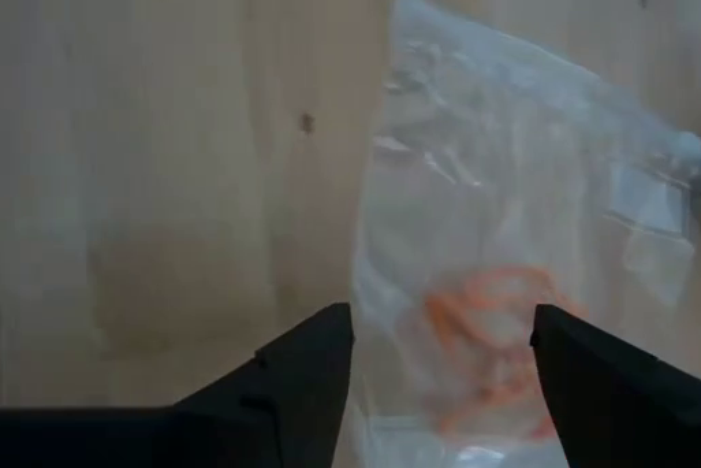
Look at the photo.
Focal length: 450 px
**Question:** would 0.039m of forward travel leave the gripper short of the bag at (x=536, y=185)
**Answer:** Yes.

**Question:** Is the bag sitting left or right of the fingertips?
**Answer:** To bring the tool in line with the bag, nudge it right.

